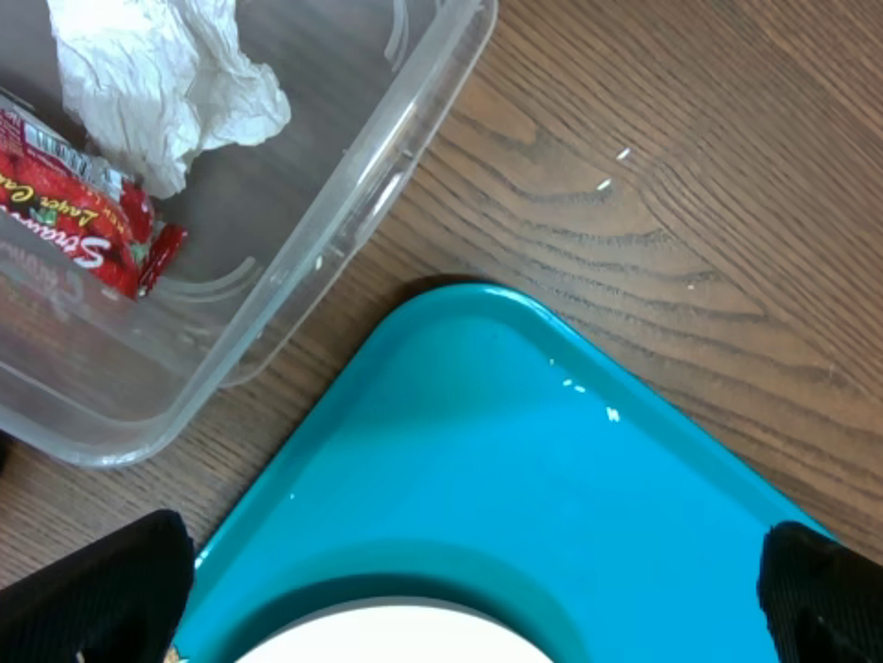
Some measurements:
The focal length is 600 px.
**Question:** Tell me the up/down offset of the red wrapper relative to the end effector's line of sight in the wrist image. [millimeters] Leave out the unit. Positive means down.
**Answer:** -31

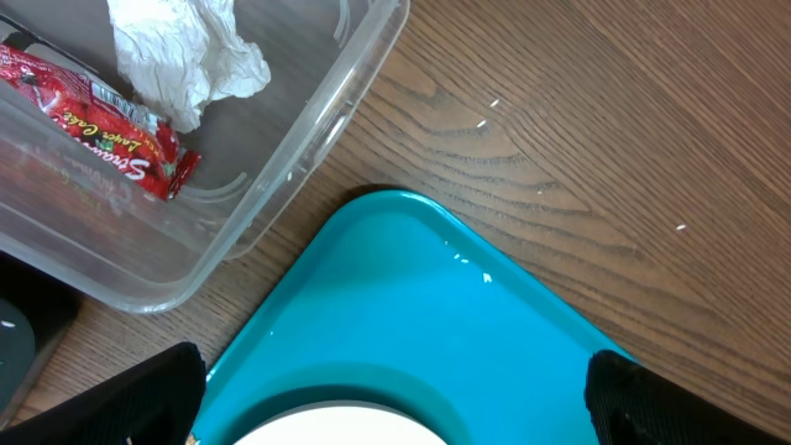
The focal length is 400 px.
**Question:** Tell me the up/down offset of the red wrapper relative to the end effector's line of sight in the wrist image. [millimeters] Leave out the unit. Positive means down.
**Answer:** -31

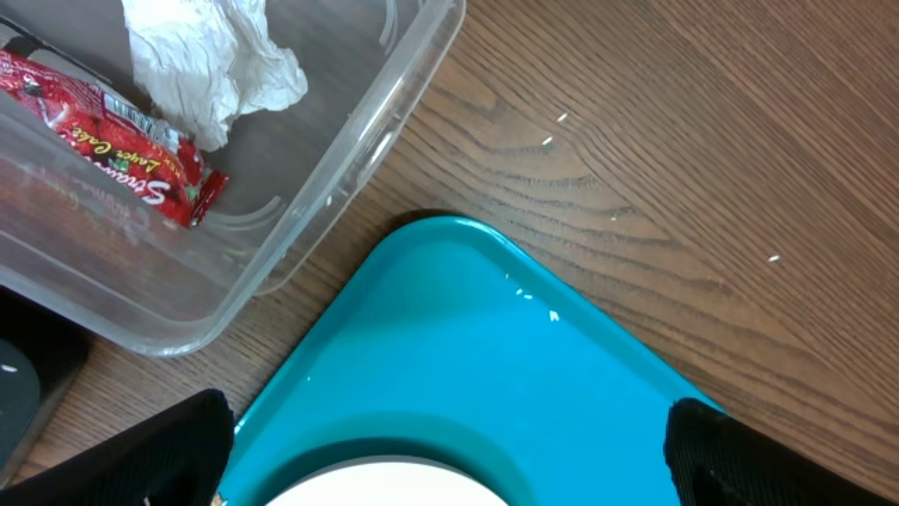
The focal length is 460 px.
**Question:** Tell me the up/down offset of the red snack wrapper relative to the end effector's line of sight in the wrist image. [millimeters] Leave out the unit. Use signs: + is down.
**Answer:** -31

